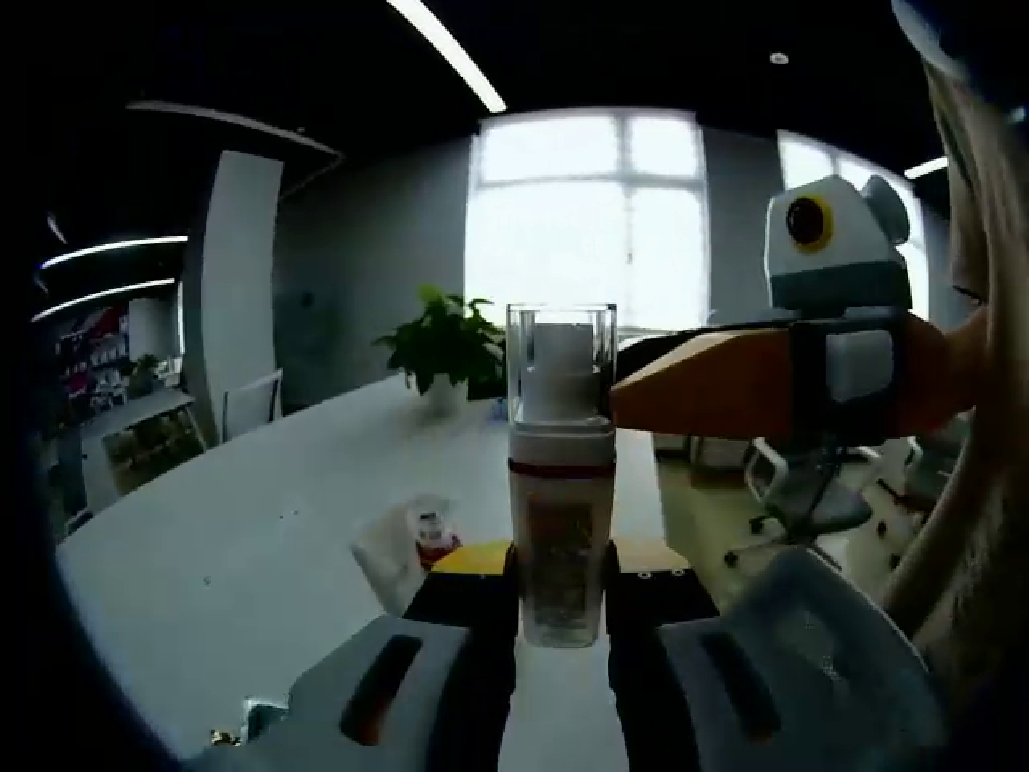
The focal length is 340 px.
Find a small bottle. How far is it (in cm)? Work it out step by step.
Location: (558, 346)
Endpoints: (510, 476), (613, 476)
Size in pixels = 613 - 510 = 103 px
Real size ~ 2.6 cm
Distance = focal length * real size / size in pixels = 340 * 2.6 / 103 = 8.6 cm
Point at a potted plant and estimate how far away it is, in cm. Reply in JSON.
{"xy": [452, 344], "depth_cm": 94.1}
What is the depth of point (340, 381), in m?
2.636
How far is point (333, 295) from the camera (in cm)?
246.1
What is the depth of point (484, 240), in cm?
226.4
